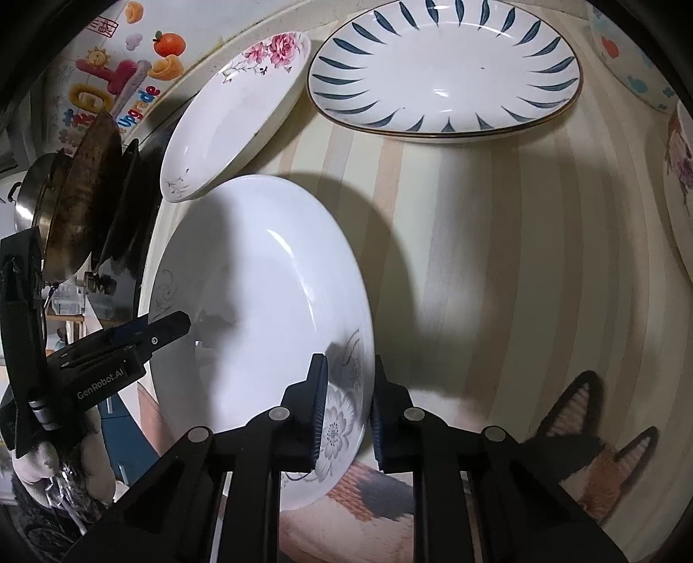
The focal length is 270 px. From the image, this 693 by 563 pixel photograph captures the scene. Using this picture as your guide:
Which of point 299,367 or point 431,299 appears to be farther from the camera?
point 299,367

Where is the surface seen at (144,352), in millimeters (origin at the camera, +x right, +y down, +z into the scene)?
(-137, 39, 142)

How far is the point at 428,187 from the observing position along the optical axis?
0.416 ft

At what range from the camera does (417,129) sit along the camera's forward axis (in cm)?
12.2

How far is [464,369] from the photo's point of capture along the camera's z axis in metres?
0.112

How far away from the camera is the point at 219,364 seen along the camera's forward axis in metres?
0.177

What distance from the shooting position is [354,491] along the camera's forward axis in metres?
0.133

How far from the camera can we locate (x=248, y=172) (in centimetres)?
19.6

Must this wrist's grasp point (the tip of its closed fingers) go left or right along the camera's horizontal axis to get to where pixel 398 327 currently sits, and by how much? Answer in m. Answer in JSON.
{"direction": "right", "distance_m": 0.026}

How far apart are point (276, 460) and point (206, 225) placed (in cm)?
17.0

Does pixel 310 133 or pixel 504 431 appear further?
pixel 310 133

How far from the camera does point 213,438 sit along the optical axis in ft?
0.209

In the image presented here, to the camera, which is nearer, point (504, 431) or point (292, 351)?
point (504, 431)

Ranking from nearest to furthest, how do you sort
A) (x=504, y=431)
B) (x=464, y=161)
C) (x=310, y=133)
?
(x=504, y=431), (x=464, y=161), (x=310, y=133)

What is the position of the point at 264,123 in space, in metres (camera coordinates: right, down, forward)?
(-0.054, -0.117, 0.149)

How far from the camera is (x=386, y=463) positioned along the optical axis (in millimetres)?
63

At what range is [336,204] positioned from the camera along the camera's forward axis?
0.498 feet

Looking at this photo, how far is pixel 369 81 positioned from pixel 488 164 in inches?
4.44

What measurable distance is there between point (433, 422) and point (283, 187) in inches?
4.98

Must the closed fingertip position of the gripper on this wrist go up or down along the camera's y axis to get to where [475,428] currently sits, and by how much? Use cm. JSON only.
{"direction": "down", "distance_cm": 2.8}

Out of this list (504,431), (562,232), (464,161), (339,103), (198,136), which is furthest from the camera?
(198,136)

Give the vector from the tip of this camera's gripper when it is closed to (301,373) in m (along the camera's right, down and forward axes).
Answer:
(-0.025, 0.007, 0.016)

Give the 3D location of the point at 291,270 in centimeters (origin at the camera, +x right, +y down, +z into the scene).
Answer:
(-3.1, -1.5, 15.4)

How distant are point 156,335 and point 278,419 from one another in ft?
0.430

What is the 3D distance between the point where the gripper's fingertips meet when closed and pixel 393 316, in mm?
35

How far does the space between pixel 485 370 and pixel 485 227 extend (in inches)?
2.66

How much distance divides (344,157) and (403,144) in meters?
0.039
